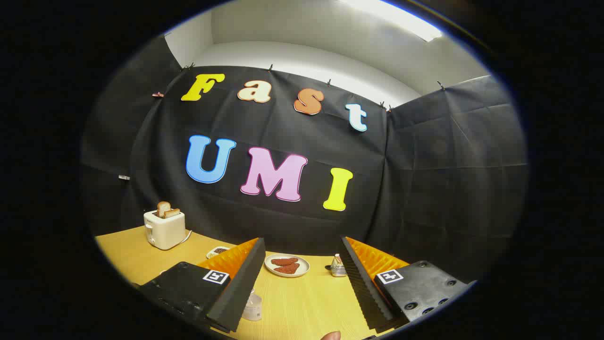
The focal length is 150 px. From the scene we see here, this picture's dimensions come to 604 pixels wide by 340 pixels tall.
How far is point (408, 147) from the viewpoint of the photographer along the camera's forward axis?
88.1 cm

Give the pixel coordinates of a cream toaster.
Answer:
(164, 228)

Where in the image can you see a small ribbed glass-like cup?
(337, 267)

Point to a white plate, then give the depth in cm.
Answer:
[287,266], 55.2 cm

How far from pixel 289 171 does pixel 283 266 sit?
0.567m

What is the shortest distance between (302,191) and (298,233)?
0.290 meters

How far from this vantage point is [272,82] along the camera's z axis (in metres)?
0.899

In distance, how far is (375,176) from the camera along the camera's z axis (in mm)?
998

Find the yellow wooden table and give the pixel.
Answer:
[302, 302]

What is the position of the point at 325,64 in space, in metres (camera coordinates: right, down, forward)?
(0.203, -1.299, 1.171)

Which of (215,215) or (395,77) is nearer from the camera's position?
(215,215)

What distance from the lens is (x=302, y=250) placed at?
84.1cm

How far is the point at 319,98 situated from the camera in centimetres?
97.7

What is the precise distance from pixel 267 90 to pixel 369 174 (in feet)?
3.179

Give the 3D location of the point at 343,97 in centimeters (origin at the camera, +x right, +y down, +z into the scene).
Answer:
(29.1, -68.9, 102.4)

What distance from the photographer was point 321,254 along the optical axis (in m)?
0.866

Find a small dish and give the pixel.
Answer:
[218,250]

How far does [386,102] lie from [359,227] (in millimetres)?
1319

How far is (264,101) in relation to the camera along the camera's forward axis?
879 millimetres

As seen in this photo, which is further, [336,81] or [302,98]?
[336,81]

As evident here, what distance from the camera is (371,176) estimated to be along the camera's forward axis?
990 mm

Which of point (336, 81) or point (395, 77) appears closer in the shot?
point (336, 81)
